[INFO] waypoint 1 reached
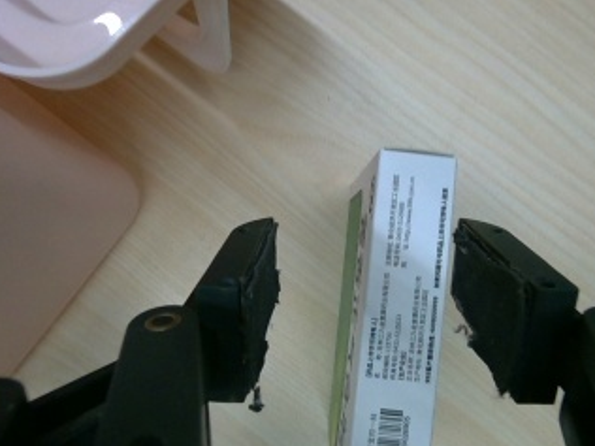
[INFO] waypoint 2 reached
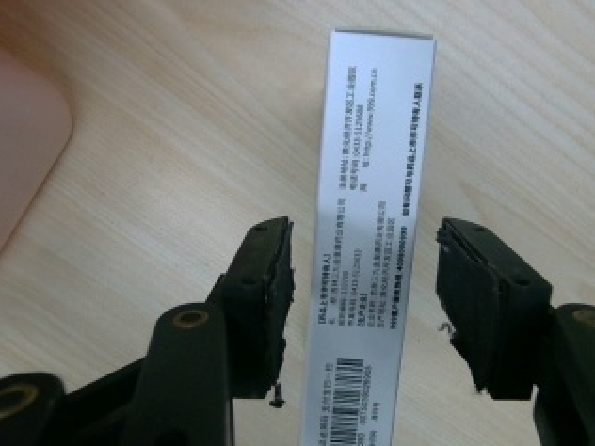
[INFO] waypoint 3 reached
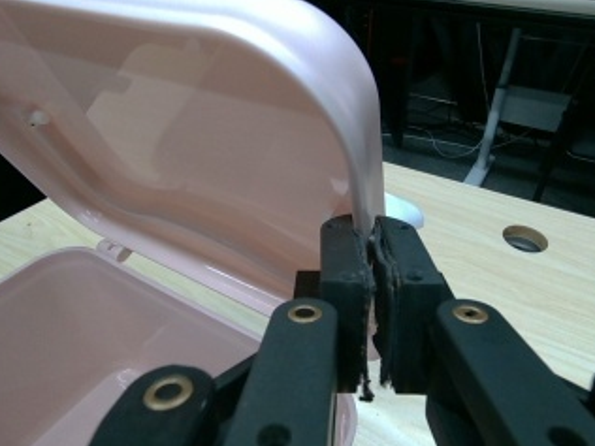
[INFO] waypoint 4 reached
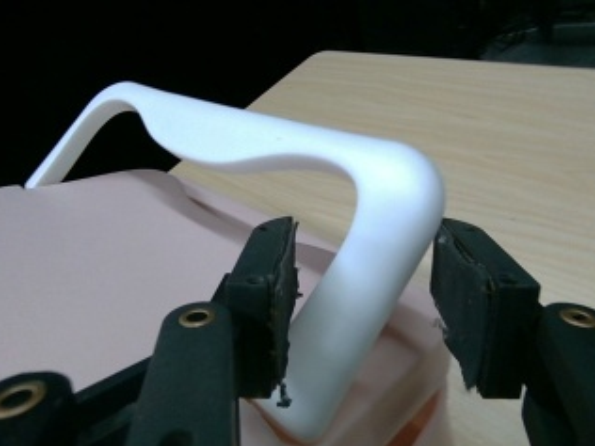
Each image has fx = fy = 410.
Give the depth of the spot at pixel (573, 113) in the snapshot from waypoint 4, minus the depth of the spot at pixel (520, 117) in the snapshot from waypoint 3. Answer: -115.0 cm
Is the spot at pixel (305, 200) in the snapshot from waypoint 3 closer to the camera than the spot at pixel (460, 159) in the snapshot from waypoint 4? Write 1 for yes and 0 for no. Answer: 1
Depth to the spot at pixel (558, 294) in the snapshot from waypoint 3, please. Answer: 38.3 cm
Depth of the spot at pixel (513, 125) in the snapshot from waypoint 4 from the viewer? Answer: 40.4 cm
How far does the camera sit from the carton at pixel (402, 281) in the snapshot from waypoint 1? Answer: 14.2 cm
